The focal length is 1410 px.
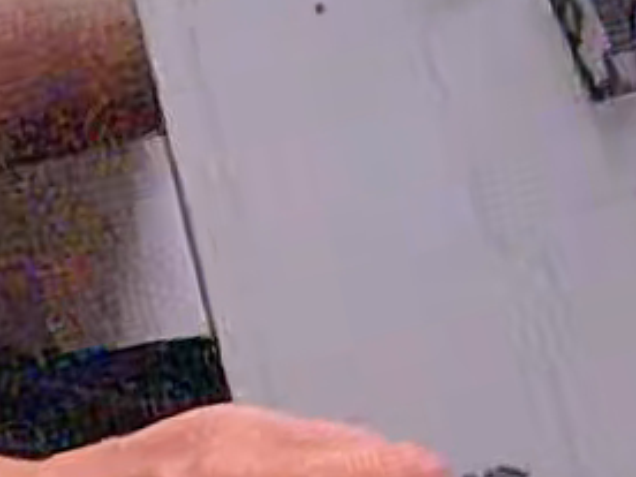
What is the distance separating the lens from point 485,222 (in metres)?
0.386

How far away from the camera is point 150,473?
0.297 metres

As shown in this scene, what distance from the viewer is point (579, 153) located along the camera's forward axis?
1.255ft

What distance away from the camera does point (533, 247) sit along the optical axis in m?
0.385

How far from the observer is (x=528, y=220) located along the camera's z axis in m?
0.385

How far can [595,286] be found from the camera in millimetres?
385
